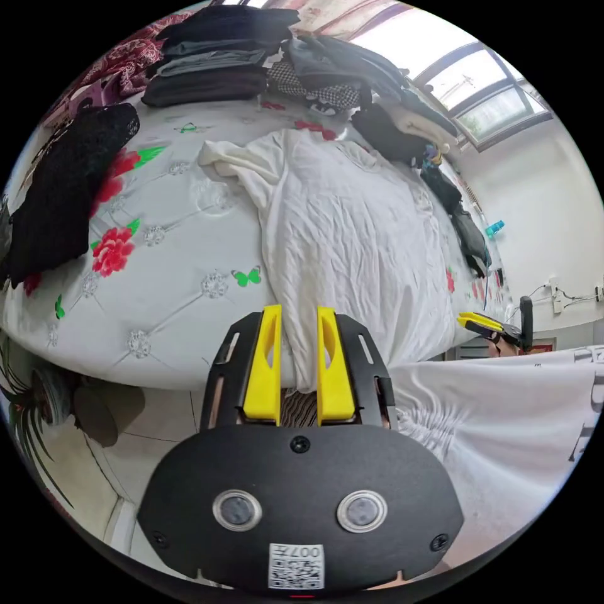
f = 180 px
- Determine the distance from the bed seen at column 176, row 296 to the spot seen at column 340, row 233. Round it. Don't use digits.
- twenty-five centimetres
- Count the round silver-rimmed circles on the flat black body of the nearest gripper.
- There are two round silver-rimmed circles on it.
- Tell me the distance from the camera to the spot seen at column 340, row 233. Round it. Don't use digits.
- twenty-seven centimetres
- Length of the straight line joining the spot at column 243, row 157 and the spot at column 423, row 177? Round it. Don't use digits.
- seventy-one centimetres
- Can you tell how far the bed seen at column 176, row 296 is from the camera? Round it. Don't use digits.
- seventeen centimetres
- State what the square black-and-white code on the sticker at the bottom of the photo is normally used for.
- It is a QR code, normally scanned with a camera to read stored information such as an ID or a link.
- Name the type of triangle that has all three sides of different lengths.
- A scalene triangle.
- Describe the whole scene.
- A wide fisheye view shows a black gripper with yellow fingers over a bed covered in a pale sheet with red flowers and green butterflies. A crumpled white garment lies in the middle, with piles of dark folded clothes around it. A window lets in light at the upper right, and a second yellow and black gripper is visible on the right.
